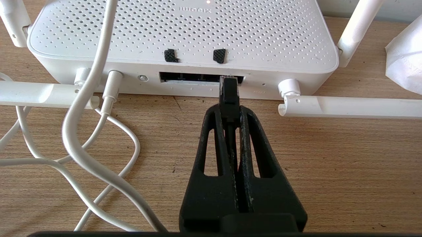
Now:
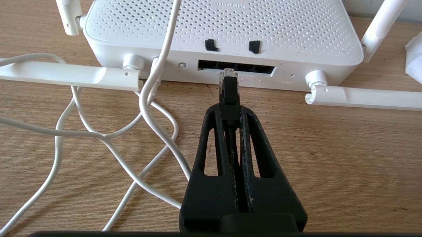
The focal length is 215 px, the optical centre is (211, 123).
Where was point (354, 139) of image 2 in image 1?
[331, 150]
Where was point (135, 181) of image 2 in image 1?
[89, 209]
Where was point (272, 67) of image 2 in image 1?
[241, 77]
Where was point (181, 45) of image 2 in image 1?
[138, 57]
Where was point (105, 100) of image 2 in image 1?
[61, 118]
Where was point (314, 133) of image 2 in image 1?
[288, 146]
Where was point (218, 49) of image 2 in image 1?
[179, 60]
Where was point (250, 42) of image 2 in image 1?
[215, 51]
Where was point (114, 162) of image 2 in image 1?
[66, 189]
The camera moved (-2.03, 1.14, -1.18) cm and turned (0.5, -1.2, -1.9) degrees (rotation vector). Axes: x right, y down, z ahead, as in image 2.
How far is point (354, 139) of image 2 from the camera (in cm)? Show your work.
Same point in image 1: (331, 150)
Lens distortion: small
Without the rotation = (331, 150) rotated by (-0.5, 1.2, 1.9) degrees = (336, 156)
Disparity in x = 336 - 354 = -18 px
Pixels from centre = 336 - 211 = 125 px
Depth = (focal length · move right - pixels from centre · move ahead) / disparity = (215 · (-2.03) - 125 · (-1.18)) / (-18) = (-436.45 - (-147.5)) / (-18) = -288.95 / (-18) = 16.1 cm
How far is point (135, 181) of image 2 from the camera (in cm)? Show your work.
Same point in image 1: (89, 209)
Lens distortion: small
Without the rotation = (89, 209) rotated by (-0.5, 1.2, 1.9) degrees = (92, 206)
Disparity in x = 92 - 135 = -43 px
Pixels from centre = 92 - 211 = -119 px
Depth = (focal length · move right - pixels from centre · move ahead) / disparity = (215 · (-2.03) - (-119) · (-1.18)) / (-43) = (-436.45 - 140.42) / (-43) = -576.87 / (-43) = 13.4 cm
